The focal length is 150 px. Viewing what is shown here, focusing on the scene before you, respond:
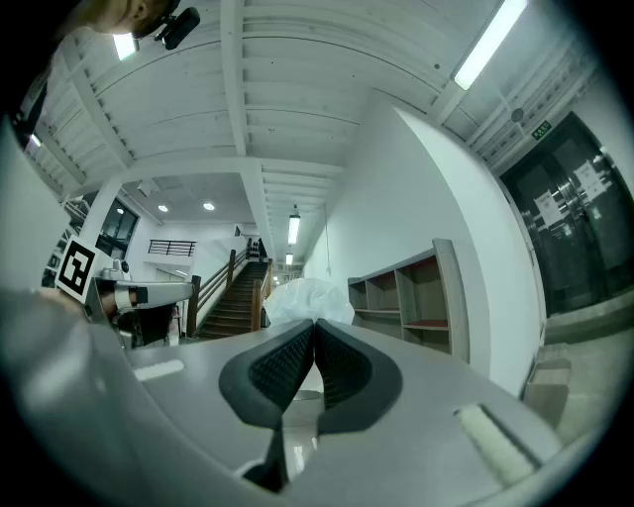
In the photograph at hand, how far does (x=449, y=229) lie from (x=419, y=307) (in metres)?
0.400

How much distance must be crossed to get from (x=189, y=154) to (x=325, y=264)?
8.334 feet

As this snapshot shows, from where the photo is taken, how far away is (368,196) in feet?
3.982

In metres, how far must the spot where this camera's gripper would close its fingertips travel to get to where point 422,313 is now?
0.783

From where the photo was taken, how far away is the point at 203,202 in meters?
5.669

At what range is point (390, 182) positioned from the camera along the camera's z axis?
0.916 m

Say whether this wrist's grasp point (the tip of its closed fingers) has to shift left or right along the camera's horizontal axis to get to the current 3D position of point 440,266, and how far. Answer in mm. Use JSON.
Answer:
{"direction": "right", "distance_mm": 447}

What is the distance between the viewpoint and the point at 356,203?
1.435m

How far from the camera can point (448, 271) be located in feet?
1.448

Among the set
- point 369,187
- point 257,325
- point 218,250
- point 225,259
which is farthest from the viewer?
point 225,259

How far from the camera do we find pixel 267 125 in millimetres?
1292

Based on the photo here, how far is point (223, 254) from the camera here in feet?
14.213

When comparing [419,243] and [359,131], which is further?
[359,131]

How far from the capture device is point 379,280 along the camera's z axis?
0.981 m

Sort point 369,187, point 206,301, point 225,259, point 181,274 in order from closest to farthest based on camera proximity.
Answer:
1. point 369,187
2. point 206,301
3. point 225,259
4. point 181,274

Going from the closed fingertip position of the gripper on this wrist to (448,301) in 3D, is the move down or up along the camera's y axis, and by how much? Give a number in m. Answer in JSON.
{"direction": "down", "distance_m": 0.120}

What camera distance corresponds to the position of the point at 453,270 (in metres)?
0.448

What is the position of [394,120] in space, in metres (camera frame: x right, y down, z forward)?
(0.549, -0.924, 0.787)

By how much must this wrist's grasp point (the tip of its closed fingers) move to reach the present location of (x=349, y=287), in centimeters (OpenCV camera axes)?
(28.2, 26.2, 113.6)

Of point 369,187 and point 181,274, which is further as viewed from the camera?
point 181,274

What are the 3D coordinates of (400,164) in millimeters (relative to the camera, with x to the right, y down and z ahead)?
(531, -546, 803)

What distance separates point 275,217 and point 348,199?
1.817m

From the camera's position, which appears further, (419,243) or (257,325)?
(257,325)

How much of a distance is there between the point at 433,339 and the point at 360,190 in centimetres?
129.8

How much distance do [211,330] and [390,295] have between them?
331.3cm

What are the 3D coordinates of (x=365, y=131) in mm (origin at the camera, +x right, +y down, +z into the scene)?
(469, -1170, 1199)

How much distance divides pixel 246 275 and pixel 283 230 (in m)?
2.729
